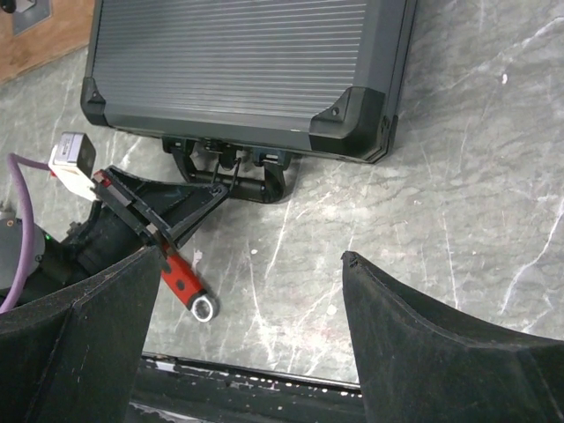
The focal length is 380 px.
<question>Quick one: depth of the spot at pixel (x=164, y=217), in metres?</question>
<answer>Around 0.377 m.</answer>
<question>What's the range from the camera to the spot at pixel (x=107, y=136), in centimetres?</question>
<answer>It's 53.4 cm away.</answer>
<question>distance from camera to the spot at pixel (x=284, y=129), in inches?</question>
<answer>12.2 in, roughly.</answer>
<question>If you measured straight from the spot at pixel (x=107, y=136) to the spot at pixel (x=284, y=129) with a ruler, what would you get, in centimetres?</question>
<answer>That's roughly 34.0 cm.</answer>
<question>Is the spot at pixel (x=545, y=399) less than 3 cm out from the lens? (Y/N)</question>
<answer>N</answer>
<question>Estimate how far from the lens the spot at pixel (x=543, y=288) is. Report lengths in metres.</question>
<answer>Approximately 0.323 m.</answer>
